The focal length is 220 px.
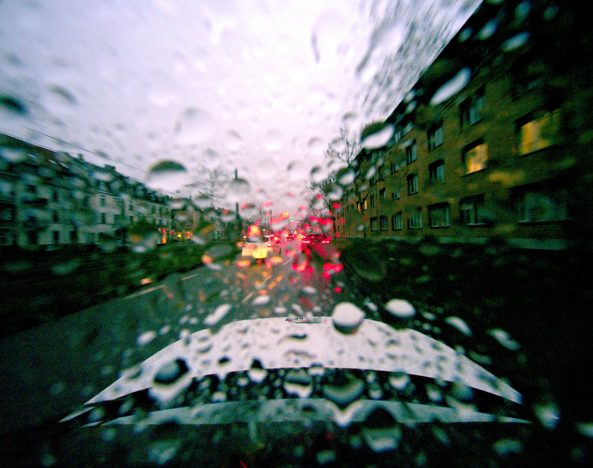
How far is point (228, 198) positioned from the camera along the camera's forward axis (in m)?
17.9

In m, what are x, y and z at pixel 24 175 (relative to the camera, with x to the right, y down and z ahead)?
(-39.18, -8.04, 31.52)

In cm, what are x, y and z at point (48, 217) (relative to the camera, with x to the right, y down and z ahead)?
(-3925, -240, 3456)

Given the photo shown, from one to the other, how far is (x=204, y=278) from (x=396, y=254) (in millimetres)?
9415

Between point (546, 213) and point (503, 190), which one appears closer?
point (546, 213)

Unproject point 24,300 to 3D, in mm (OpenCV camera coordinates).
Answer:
(-5942, 1439, 4772)

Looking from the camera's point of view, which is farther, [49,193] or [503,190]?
[49,193]

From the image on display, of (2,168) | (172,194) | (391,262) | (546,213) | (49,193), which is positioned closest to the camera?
(391,262)

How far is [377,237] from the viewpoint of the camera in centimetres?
3235

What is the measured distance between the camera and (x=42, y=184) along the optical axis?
1324 inches

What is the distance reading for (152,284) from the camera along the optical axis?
7.13 meters

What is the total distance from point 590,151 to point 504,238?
5.26m

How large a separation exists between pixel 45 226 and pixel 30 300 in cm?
4461

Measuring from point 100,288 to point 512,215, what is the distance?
18631mm

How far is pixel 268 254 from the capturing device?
11433mm

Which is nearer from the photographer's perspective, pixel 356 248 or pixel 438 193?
pixel 356 248

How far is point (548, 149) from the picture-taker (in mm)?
4779

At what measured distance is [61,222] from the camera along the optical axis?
120ft

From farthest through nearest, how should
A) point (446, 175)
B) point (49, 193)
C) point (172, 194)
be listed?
point (49, 193)
point (172, 194)
point (446, 175)

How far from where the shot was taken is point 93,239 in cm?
4217

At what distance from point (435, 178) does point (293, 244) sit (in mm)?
14845

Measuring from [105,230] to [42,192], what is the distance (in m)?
12.5

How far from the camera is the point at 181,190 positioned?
1983 cm
